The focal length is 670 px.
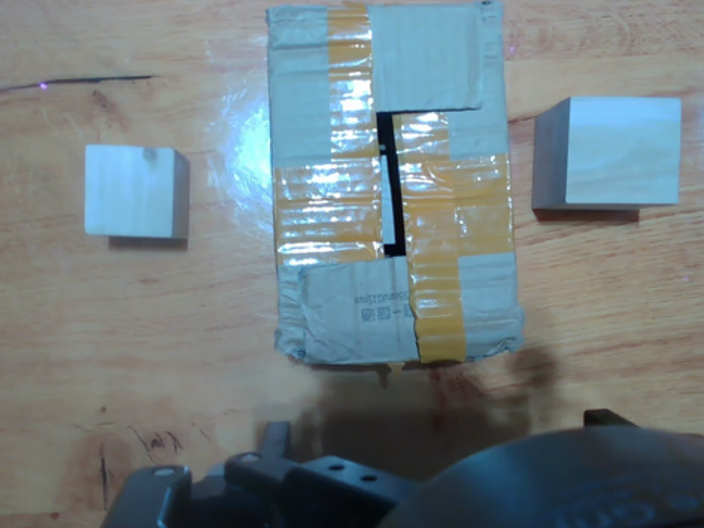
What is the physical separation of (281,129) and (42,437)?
26.1 centimetres

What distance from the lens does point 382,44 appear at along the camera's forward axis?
313 millimetres

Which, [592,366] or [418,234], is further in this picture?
[592,366]

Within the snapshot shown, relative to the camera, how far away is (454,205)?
1.043ft

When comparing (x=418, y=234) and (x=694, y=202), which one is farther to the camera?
(x=694, y=202)

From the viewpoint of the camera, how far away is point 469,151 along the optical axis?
31.8 centimetres

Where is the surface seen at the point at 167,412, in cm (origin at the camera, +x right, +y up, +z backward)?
(-11.7, -9.5, -42.4)

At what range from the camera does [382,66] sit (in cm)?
31.3

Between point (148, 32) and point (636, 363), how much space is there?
37.2 cm

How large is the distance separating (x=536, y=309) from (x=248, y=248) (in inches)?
7.36

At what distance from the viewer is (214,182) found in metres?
0.42

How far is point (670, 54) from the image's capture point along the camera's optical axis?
43.7cm

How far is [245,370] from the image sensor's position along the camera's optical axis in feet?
1.40

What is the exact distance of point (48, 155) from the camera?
41.7cm

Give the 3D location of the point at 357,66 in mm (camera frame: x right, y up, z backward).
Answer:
(2, 91, -313)

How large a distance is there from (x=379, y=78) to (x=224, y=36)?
0.15m

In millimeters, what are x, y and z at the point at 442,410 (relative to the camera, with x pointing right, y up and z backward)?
(57, -94, -434)

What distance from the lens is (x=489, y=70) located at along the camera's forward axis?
31.6 cm

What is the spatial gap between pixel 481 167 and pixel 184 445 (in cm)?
25.5
